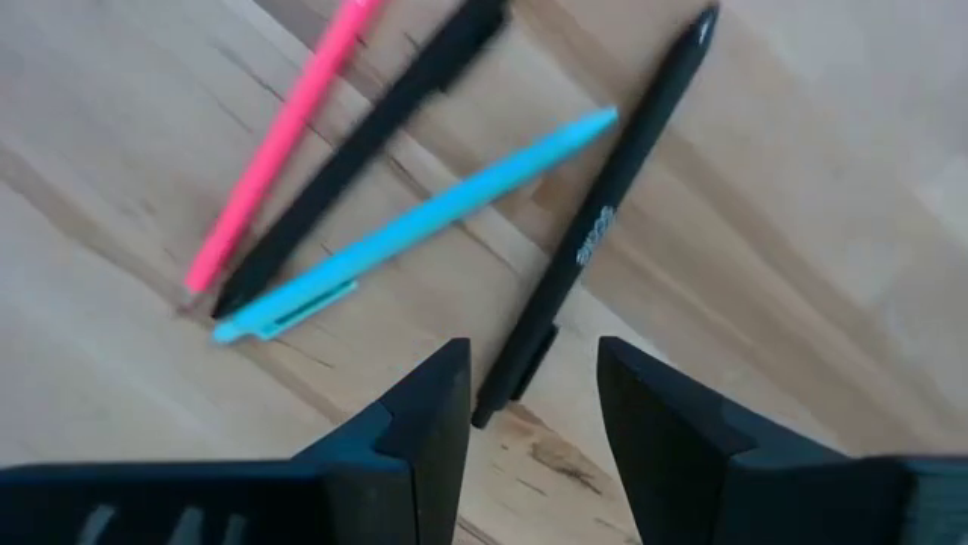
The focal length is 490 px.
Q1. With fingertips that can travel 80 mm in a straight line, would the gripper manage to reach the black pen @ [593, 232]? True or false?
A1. True.

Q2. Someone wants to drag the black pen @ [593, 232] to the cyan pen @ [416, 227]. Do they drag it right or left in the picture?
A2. Left.

